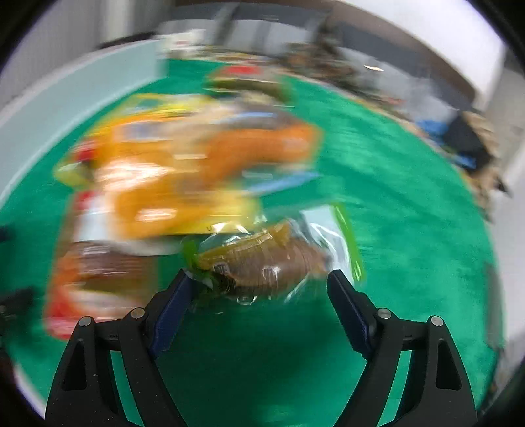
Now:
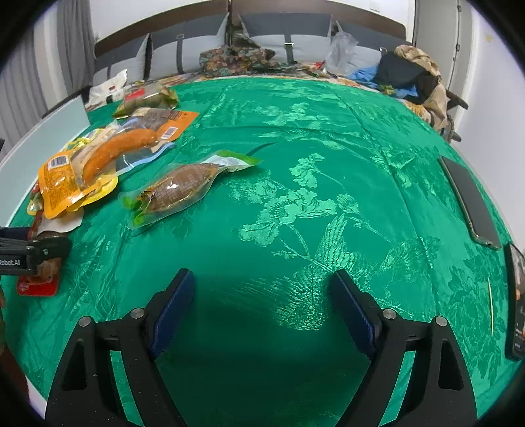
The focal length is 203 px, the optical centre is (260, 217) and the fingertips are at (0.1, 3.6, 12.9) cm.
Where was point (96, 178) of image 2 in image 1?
[214, 190]
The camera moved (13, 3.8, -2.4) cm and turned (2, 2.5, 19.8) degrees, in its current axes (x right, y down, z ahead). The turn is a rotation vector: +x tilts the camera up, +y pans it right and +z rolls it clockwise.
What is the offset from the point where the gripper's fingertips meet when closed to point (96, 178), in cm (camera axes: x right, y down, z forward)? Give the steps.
Same point in image 1: (214, 190)
Lens distortion: too large to triangulate
Depth by eye ≈ 14.9 cm
Right of the camera ≈ -16.2 cm
Down from the camera ≈ -3.8 cm
From the fingertips = (right, down, depth) - fingertips = (-16.2, -3.8, 14.9) - (0.1, 3.6, 12.9) = (-16.3, -7.4, 2.0) cm
Between the fingers? no
